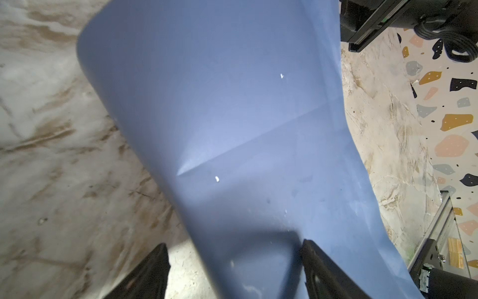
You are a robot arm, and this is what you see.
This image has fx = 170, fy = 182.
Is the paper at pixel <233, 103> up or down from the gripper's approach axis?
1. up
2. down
1.
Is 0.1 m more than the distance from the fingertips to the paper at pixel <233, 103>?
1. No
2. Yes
2.
